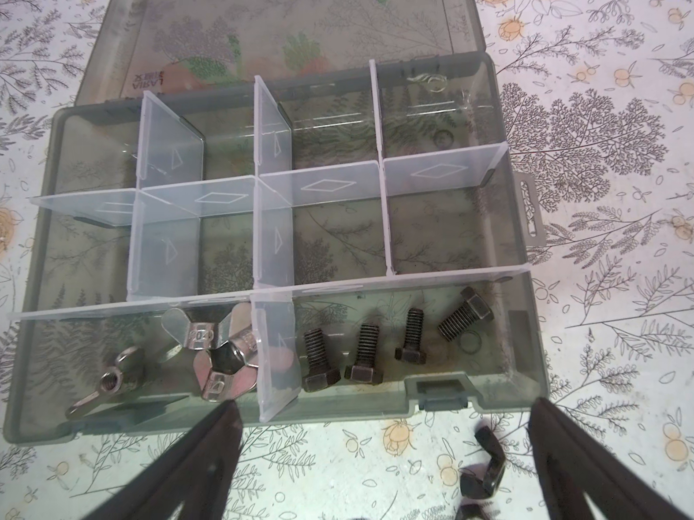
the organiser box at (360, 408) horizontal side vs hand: Left.
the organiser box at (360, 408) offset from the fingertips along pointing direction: 4.5 centimeters.
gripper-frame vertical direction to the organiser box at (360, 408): Down.
